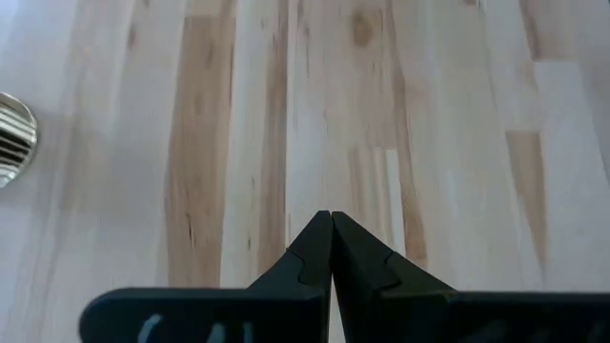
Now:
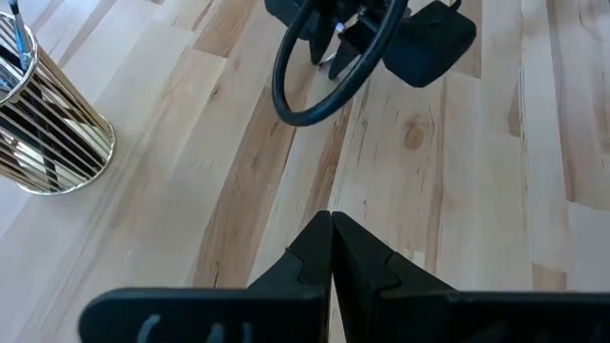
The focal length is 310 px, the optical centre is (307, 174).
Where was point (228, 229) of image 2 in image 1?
[188, 178]
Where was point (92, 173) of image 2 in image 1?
[20, 159]
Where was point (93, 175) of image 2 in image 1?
[22, 161]
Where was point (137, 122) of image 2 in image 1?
[54, 92]
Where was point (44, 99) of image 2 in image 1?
out of view
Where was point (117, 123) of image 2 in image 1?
[31, 99]
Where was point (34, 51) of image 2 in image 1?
out of view
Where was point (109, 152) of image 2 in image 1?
[32, 133]
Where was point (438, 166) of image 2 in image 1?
[394, 57]
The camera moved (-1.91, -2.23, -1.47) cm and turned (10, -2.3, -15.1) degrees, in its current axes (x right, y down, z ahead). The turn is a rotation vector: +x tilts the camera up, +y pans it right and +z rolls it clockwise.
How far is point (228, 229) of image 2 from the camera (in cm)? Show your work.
In image 1: (188, 178)
Lens distortion: small
Without the rotation = (188, 178) rotated by (-10, 2.3, 15.1) degrees = (197, 202)
Shift in x = 197 − 228 = -31 px
Pixels from centre = 197 − 307 = -110 px
Depth = (focal length × move right − pixels from centre × move ahead) / shift = (310 × (-1.91) − (-110) × (-1.47)) / (-31) = (-592.1 − 161.7) / (-31) = -753.8 / (-31) = 24.3 cm
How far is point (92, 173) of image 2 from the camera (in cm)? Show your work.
In image 1: (20, 159)
Lens distortion: small
Without the rotation = (20, 159) rotated by (-10, 2.3, 15.1) degrees = (52, 143)
Shift in x = 52 − 92 = -40 px
Pixels from centre = 52 − 307 = -255 px
Depth = (focal length × move right − pixels from centre × move ahead) / shift = (310 × (-1.91) − (-255) × (-1.47)) / (-40) = (-592.1 − 374.85) / (-40) = -966.95 / (-40) = 24.2 cm
